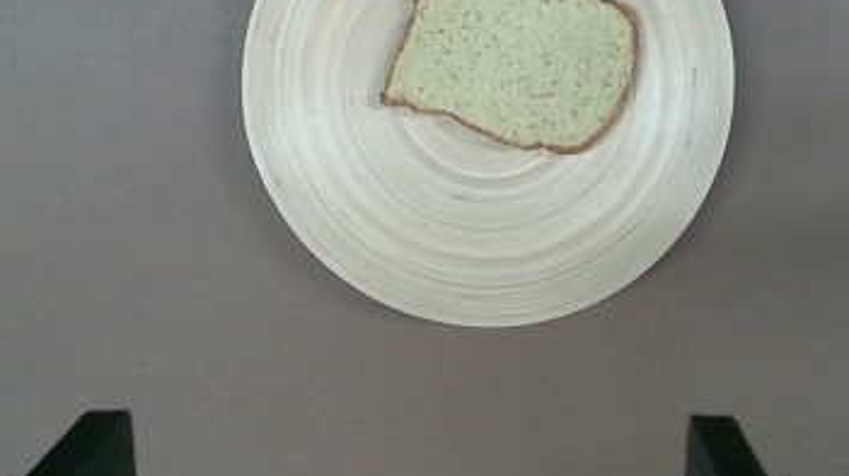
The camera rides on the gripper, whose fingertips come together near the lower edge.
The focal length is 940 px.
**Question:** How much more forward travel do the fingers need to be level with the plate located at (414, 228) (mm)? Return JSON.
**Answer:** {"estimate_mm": 435}

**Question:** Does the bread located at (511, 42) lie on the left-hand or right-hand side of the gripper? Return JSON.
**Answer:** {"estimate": "right"}

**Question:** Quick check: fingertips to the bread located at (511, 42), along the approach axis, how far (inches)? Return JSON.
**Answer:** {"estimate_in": 16.6}

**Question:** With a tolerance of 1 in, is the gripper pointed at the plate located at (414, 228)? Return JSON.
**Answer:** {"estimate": false}

